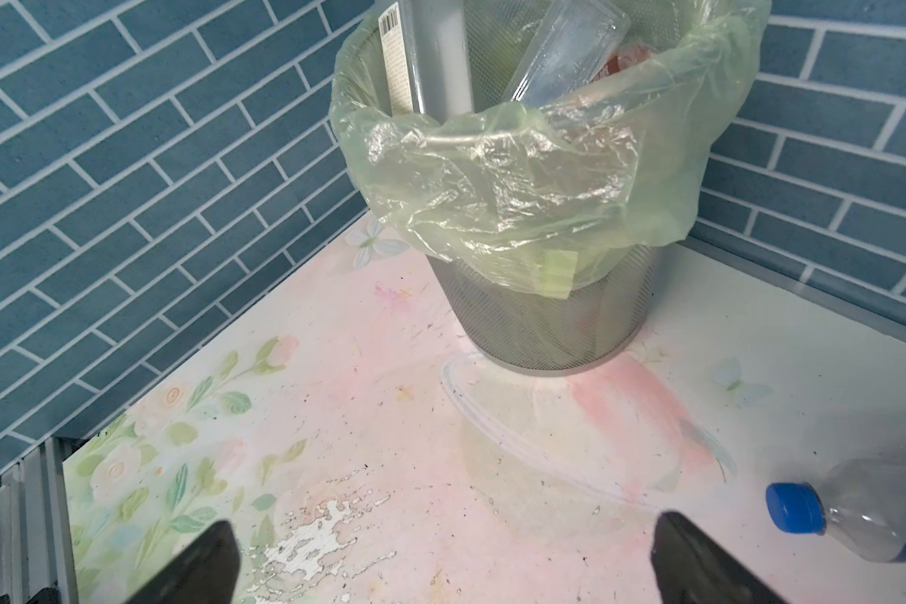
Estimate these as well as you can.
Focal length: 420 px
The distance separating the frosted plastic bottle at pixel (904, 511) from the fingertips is 34.5 centimetres.
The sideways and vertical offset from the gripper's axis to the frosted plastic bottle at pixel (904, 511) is 29.4 centimetres right and 14.2 centimetres down.
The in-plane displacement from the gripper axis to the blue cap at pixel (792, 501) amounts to 24.5 centimetres right and 15.9 centimetres down.
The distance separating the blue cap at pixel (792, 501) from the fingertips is 32.1 centimetres.
